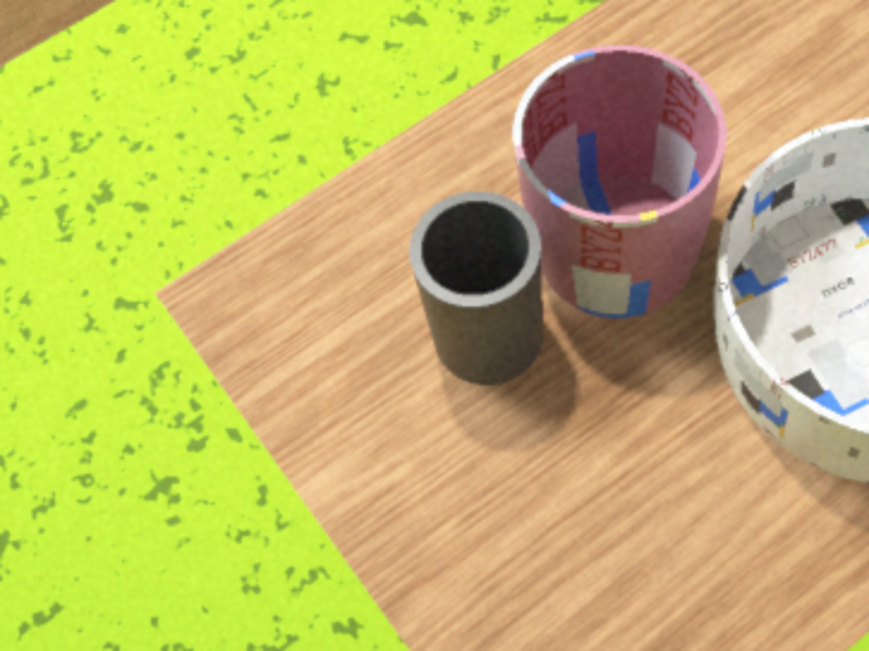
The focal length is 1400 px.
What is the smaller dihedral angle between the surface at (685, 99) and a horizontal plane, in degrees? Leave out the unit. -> 89
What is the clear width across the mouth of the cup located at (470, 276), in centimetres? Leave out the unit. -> 4
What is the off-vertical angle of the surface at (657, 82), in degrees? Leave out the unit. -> 1
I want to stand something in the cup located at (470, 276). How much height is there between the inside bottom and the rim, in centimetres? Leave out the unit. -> 7
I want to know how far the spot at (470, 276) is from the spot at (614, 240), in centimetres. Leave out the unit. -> 9
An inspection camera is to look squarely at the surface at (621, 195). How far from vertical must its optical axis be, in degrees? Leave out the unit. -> 0
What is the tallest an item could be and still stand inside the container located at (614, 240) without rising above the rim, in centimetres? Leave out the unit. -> 9
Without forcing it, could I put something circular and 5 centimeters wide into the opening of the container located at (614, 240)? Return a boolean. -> true
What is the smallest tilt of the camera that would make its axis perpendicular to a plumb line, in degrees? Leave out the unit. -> 64
